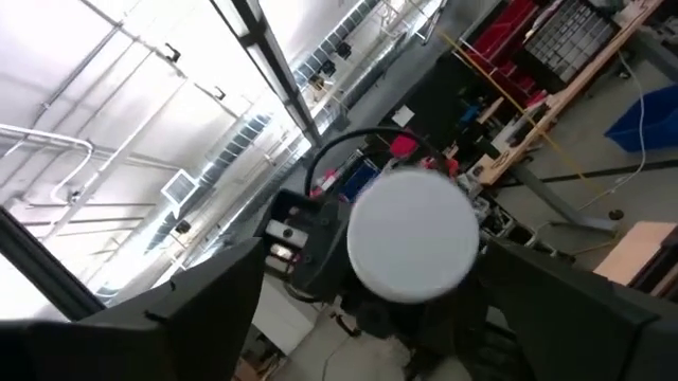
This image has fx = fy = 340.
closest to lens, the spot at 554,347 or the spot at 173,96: The spot at 554,347
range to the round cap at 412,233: 0.3 ft
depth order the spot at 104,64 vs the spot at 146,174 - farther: The spot at 146,174
